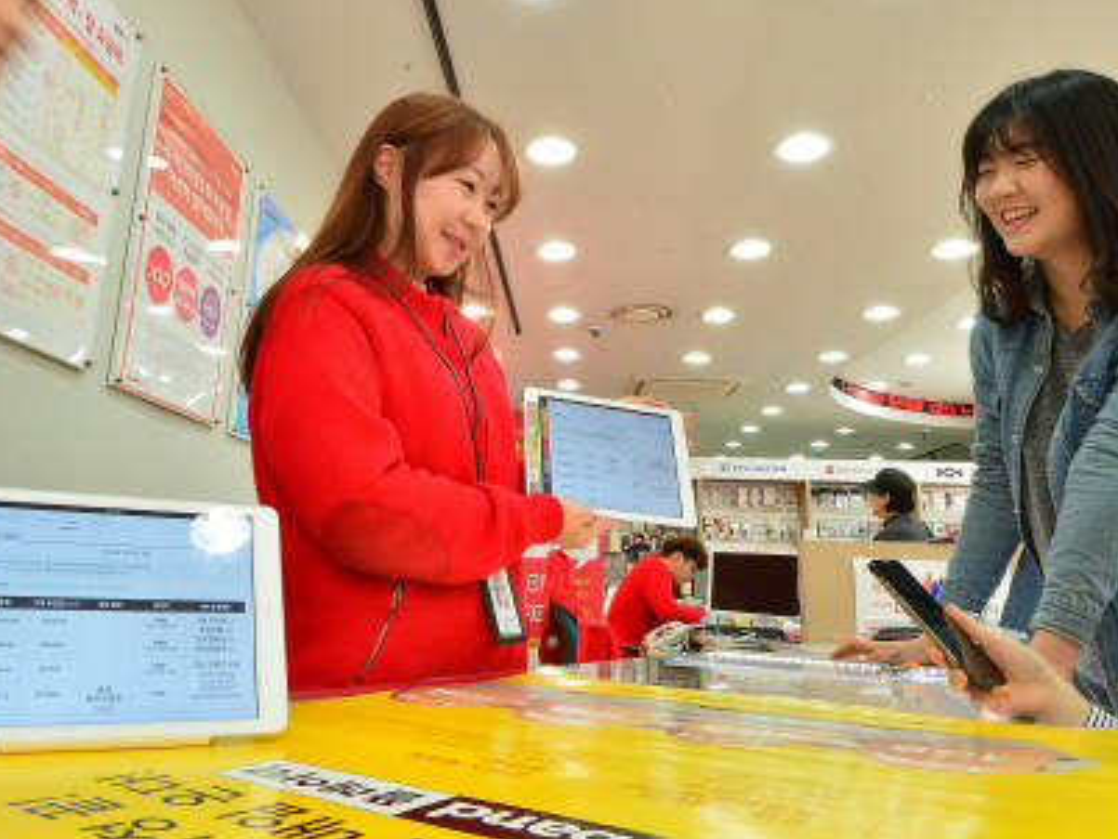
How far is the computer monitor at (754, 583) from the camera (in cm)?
340.6
